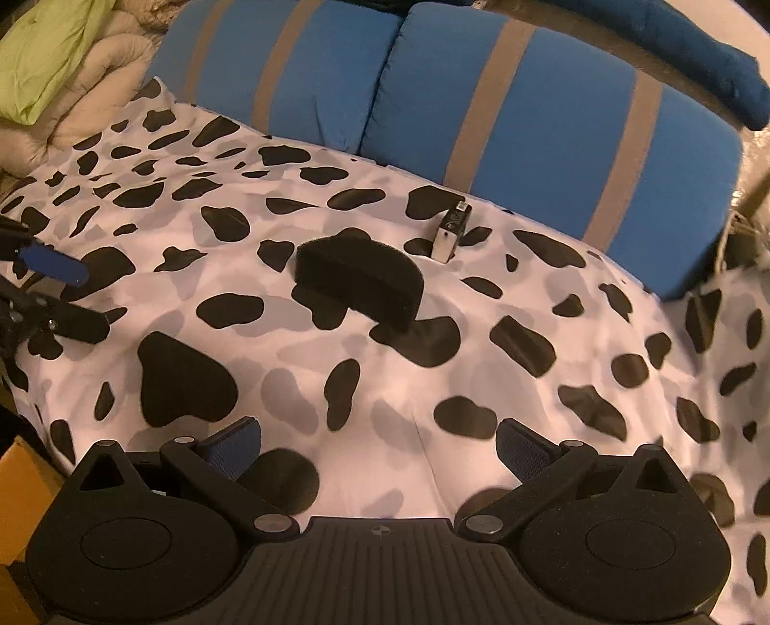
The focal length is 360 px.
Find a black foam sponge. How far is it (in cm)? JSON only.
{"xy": [365, 274], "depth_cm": 31.8}
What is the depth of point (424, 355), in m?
0.31
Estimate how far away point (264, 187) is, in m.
0.45
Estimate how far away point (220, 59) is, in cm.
51.3
